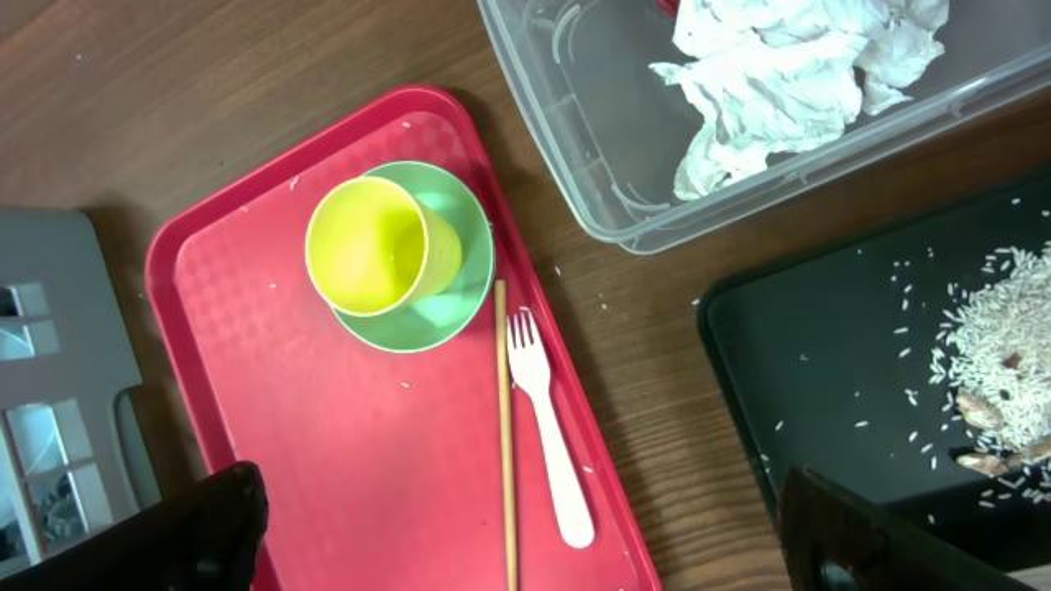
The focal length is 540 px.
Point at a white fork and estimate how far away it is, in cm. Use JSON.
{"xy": [531, 370], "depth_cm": 35.2}
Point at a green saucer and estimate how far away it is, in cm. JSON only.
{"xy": [424, 322], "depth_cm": 34.0}
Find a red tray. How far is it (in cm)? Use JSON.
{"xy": [373, 450], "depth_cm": 39.2}
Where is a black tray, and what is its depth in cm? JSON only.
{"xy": [800, 317], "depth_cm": 32.0}
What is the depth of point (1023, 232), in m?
0.291
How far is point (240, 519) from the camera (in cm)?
8.6
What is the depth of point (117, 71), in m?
0.454
